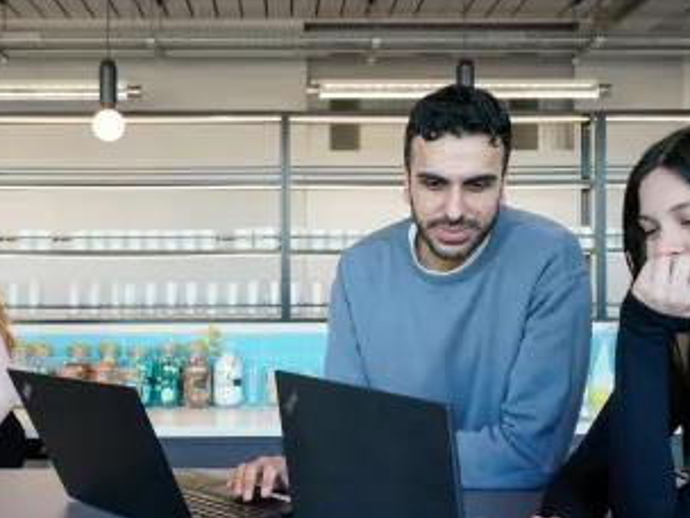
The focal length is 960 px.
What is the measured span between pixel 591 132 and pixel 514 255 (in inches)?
151

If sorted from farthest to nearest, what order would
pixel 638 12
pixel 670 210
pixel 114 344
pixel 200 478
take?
pixel 638 12
pixel 114 344
pixel 200 478
pixel 670 210

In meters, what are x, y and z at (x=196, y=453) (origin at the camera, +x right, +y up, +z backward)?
(-0.62, -0.80, -3.93)

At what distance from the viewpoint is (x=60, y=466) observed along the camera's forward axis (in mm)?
1464

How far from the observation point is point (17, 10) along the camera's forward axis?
7043 mm

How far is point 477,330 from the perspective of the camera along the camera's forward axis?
73.4 inches

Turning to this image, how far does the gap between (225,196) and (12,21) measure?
6.86ft

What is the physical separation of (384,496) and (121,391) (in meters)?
0.49

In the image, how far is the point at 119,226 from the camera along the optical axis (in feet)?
24.2

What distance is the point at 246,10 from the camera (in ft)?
23.7

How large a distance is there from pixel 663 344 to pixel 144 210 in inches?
253

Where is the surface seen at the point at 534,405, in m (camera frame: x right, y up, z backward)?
(0.33, -0.26, -1.72)

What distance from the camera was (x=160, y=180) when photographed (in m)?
5.07

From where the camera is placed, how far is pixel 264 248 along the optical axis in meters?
4.96

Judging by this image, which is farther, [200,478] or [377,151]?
[377,151]

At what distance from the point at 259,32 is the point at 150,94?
42.5 inches

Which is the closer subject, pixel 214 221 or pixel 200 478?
pixel 200 478

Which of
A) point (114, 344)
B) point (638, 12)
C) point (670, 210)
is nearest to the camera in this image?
point (670, 210)

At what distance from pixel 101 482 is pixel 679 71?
24.8ft

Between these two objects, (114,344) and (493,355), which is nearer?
(493,355)

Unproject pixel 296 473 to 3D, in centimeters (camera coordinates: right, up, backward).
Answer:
(-5, -24, -106)

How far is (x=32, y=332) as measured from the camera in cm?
466

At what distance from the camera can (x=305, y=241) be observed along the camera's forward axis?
16.8 ft
